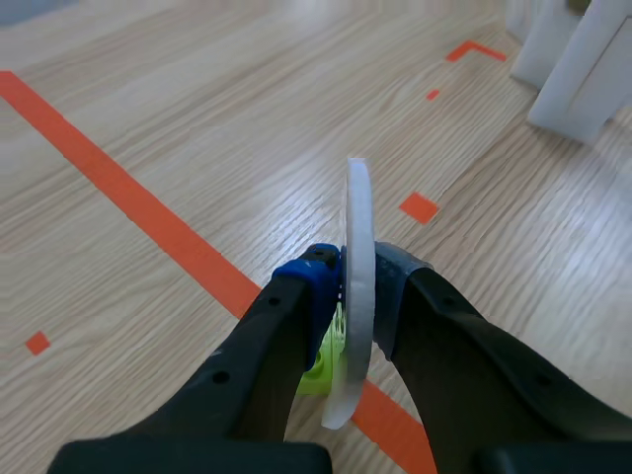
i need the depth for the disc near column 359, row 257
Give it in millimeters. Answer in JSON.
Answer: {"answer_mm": 118}
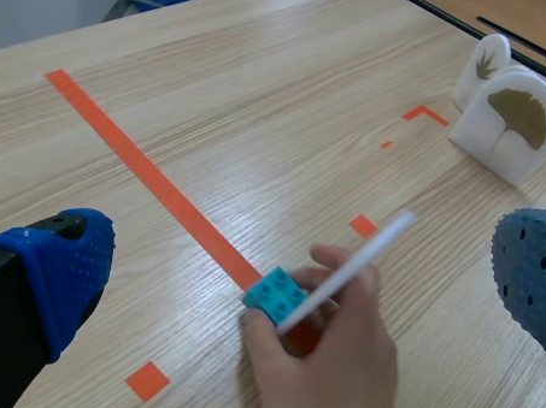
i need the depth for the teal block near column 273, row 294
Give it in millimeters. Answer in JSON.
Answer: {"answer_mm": 320}
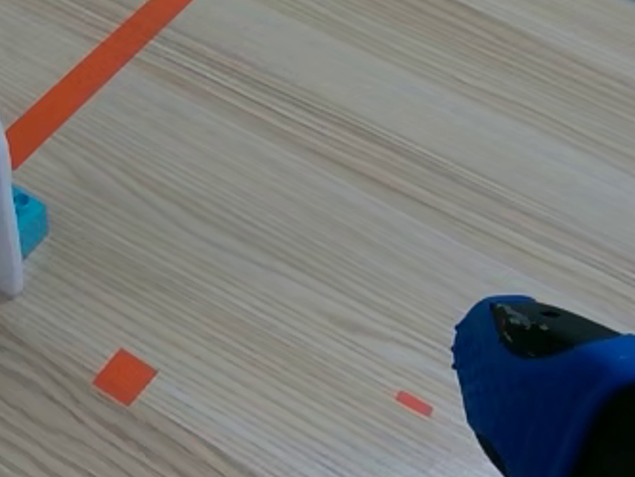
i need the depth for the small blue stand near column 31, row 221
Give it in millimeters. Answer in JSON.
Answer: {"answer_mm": 307}
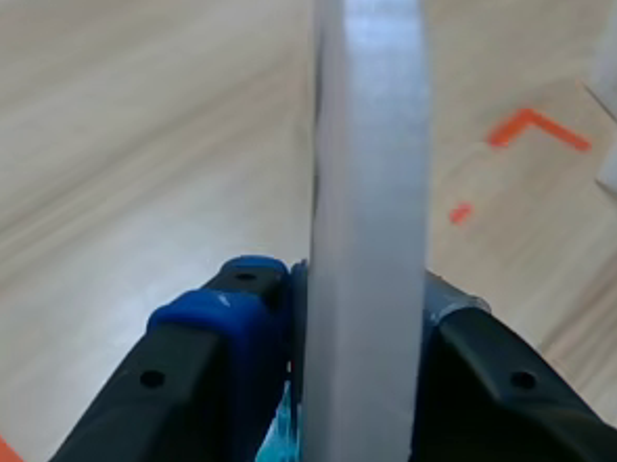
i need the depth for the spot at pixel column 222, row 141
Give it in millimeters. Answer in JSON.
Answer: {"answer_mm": 384}
